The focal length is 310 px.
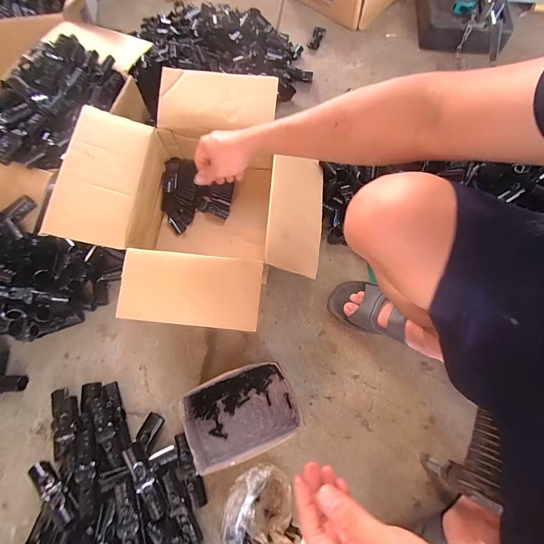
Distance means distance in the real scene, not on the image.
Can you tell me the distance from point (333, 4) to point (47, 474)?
4.638 feet

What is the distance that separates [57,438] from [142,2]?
1.39m

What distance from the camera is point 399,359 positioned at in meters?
0.67

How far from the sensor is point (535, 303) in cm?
32.9

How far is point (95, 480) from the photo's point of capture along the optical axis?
0.56 m

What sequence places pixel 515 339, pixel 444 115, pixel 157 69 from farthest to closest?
pixel 157 69 → pixel 515 339 → pixel 444 115

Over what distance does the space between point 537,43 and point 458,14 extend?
1.340ft

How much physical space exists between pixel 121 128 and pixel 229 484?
0.77 m

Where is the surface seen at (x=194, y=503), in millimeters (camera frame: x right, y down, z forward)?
(-140, 419, 566)

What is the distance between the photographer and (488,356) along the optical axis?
37.4cm

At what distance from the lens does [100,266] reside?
0.73m

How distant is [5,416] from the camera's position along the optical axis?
2.087 ft

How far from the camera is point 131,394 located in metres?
0.65

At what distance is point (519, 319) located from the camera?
338mm

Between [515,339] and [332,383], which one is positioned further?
[332,383]

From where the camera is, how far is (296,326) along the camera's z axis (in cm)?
69.7

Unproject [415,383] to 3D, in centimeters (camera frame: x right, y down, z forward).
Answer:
(30.3, 23.7, 66.1)

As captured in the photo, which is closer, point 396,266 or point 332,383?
point 396,266

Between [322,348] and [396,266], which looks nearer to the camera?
[396,266]

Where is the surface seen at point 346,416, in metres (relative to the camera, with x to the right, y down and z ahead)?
(0.152, 0.296, 0.641)

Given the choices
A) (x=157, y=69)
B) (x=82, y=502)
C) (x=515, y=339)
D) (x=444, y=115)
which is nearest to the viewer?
(x=444, y=115)

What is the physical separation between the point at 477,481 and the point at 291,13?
133.2 cm

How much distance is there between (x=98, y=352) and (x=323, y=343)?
494mm
